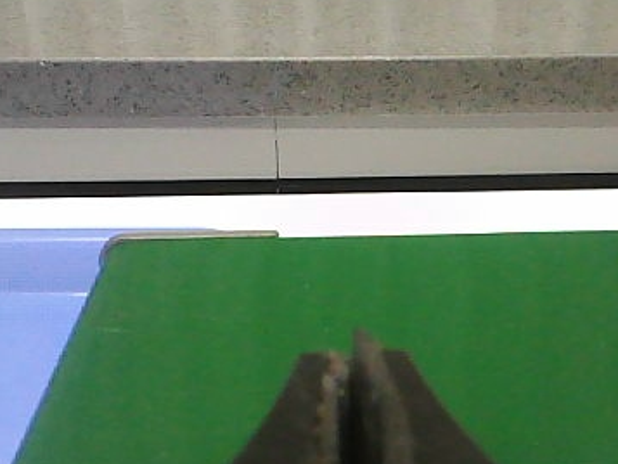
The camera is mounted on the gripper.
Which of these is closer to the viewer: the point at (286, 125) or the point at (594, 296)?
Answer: the point at (594, 296)
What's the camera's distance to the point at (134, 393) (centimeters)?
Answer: 30.2 centimetres
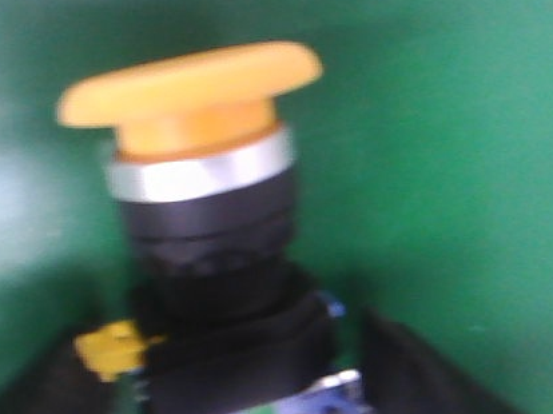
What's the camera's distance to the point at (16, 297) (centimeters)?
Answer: 11.3 centimetres
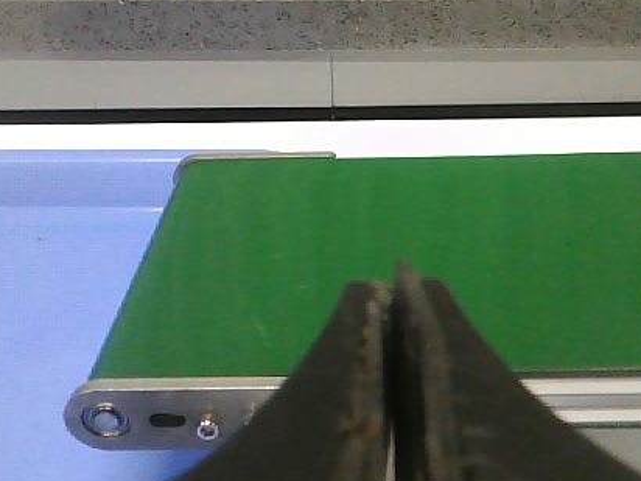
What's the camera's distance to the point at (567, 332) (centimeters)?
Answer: 27.6 centimetres
